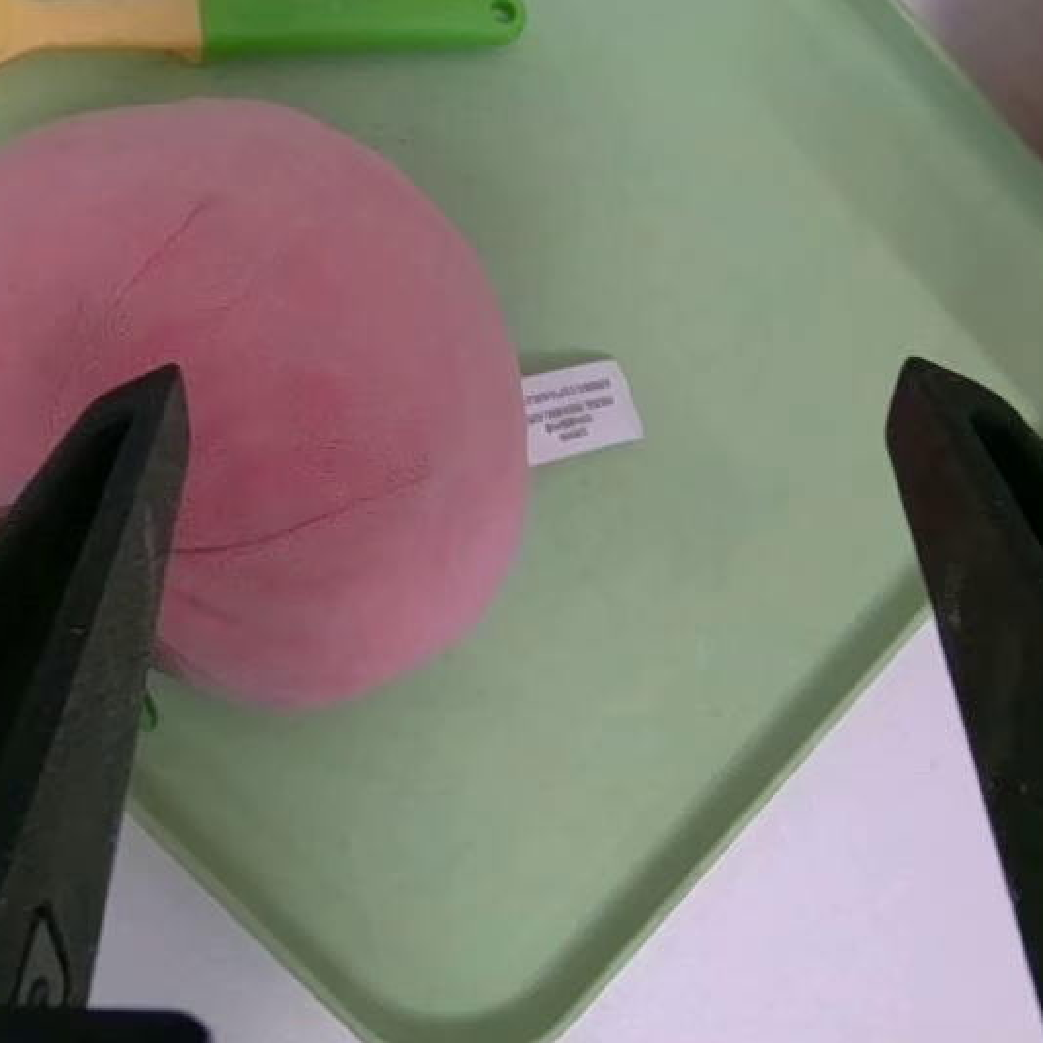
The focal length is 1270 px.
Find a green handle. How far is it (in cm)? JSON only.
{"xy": [252, 18], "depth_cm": 28.4}
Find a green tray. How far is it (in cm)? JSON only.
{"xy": [756, 209], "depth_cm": 31.6}
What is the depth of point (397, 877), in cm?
28.6
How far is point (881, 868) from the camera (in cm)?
30.8
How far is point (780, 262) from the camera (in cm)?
31.6
